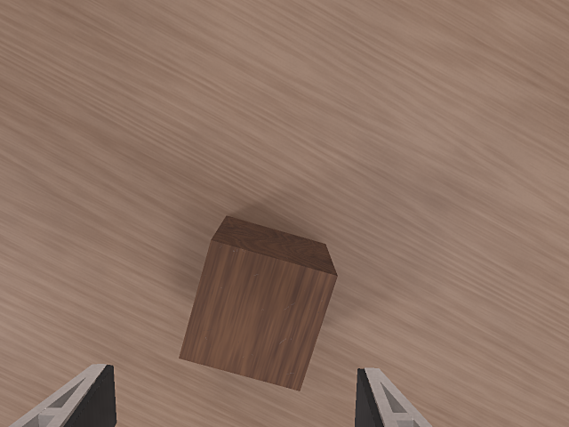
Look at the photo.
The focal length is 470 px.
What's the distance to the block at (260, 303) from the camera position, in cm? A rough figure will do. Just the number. 17
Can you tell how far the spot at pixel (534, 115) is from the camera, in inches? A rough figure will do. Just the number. 8
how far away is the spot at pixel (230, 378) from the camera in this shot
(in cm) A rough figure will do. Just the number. 22
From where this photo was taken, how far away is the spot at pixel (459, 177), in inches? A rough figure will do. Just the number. 8
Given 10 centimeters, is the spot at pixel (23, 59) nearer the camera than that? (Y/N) N
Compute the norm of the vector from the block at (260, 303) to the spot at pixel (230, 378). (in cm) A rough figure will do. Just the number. 7
